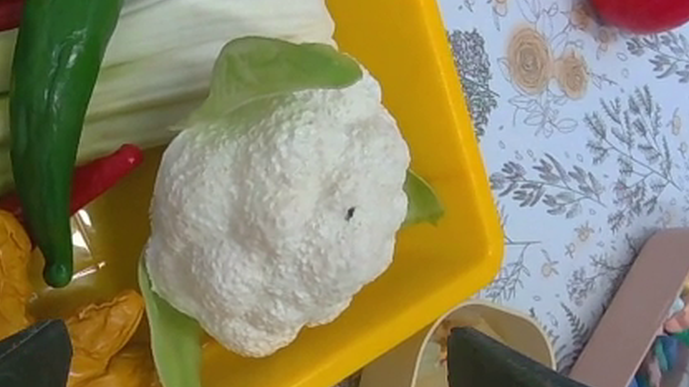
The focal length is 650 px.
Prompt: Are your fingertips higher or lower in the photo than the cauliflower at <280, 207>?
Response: lower

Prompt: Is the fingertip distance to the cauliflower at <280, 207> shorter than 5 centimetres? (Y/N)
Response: N

